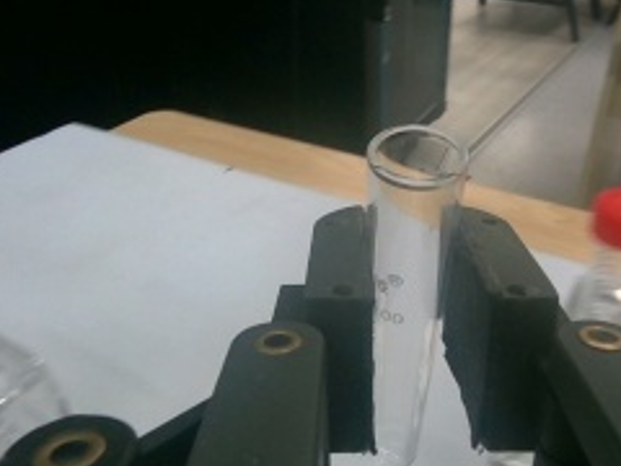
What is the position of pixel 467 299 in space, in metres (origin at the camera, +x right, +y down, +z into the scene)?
(0.024, 0.010, 0.085)

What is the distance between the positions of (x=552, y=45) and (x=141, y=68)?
236.4 centimetres

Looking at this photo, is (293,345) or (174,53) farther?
(174,53)

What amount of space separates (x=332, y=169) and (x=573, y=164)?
1.639m

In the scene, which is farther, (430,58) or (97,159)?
(430,58)

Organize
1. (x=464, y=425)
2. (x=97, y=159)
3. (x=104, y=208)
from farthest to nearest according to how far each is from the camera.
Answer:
1. (x=97, y=159)
2. (x=104, y=208)
3. (x=464, y=425)

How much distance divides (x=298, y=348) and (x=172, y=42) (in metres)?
1.583

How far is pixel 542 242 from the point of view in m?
0.401

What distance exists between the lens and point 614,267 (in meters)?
0.165

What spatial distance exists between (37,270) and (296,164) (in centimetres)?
23.5

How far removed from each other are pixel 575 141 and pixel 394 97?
0.798 meters

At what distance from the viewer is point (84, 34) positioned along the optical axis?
4.333 ft

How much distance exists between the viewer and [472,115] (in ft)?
7.399

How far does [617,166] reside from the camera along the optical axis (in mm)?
1486

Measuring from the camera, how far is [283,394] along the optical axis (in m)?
0.062

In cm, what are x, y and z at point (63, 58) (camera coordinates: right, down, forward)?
(-52.9, -37.6, 129.1)

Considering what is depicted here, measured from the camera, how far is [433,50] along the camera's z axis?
1.857 meters

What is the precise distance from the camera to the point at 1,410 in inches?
7.87

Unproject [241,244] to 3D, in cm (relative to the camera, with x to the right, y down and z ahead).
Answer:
(-4.6, 0.8, 39.1)

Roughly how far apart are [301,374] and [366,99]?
1.504m

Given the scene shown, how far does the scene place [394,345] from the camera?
0.312 feet

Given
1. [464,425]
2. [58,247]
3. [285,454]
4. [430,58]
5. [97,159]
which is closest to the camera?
[285,454]

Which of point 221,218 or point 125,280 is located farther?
point 221,218
